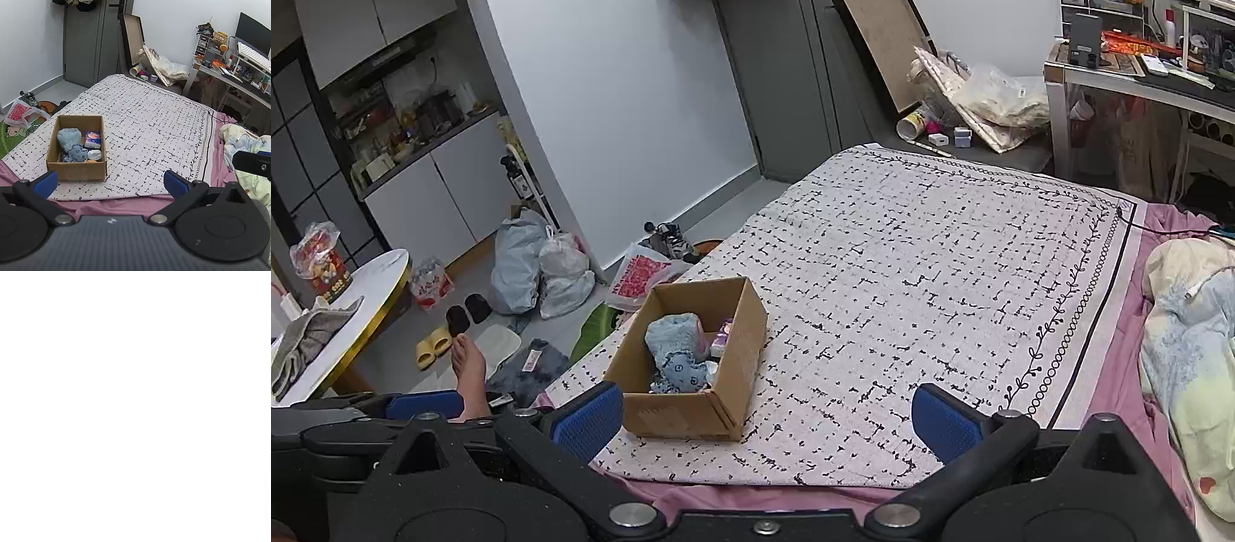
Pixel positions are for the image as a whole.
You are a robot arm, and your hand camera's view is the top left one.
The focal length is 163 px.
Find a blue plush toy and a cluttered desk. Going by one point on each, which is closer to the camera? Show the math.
Blue plush toy: pixel (78, 153), depth ≈ 46.2 cm
Cluttered desk: pixel (244, 74), depth ≈ 87.0 cm
Compare the depths: 46.2 < 87.0
Closer: blue plush toy
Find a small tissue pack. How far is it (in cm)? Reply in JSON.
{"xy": [92, 140], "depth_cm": 53.1}
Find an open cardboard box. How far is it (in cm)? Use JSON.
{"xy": [76, 172], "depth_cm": 41.4}
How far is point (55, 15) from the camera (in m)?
1.305
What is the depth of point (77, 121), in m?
0.546
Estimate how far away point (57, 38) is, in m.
1.516
